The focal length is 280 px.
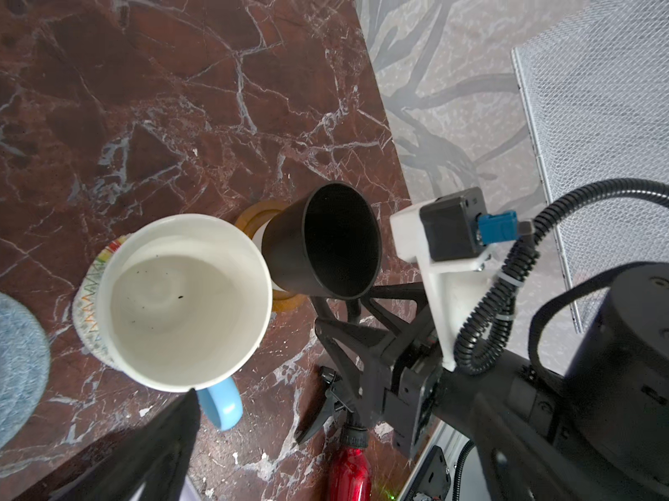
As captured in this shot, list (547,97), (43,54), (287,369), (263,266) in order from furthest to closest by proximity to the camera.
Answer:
(547,97), (287,369), (43,54), (263,266)

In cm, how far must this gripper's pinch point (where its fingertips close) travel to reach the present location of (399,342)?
8.9

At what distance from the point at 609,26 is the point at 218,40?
455mm

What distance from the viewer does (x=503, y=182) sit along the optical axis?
472 millimetres

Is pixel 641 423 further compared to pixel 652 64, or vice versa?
pixel 652 64

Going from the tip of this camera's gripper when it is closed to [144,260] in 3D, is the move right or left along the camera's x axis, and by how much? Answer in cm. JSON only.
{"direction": "left", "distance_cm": 14.5}

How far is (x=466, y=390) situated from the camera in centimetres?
16.4

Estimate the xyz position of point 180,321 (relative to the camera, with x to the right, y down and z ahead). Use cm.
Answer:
(-12.4, 5.3, 22.7)

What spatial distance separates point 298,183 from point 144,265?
18.1 centimetres

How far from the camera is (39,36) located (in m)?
0.20

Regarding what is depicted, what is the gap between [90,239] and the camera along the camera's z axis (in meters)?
0.20

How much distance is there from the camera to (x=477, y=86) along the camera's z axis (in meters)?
0.46

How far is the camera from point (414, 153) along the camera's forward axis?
1.824 ft

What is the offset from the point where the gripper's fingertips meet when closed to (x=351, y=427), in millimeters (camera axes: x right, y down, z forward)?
(20, 132, 217)

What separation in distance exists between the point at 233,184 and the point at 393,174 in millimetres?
289

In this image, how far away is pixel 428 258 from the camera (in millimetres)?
157

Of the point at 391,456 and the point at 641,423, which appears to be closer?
the point at 641,423

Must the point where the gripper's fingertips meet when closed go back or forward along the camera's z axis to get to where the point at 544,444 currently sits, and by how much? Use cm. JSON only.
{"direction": "back", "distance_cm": 2.4}

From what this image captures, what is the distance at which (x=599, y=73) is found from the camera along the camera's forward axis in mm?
356

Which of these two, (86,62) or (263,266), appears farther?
(86,62)

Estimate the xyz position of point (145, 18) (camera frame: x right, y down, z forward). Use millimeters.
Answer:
(-166, -191, 247)

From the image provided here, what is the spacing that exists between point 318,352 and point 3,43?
0.34m

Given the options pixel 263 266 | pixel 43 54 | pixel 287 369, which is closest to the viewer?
pixel 263 266

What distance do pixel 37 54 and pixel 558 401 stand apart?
383 millimetres

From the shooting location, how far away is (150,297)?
216 mm

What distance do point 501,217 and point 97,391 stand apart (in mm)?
277

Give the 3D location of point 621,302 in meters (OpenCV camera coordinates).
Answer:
(0.106, 0.018, 0.104)
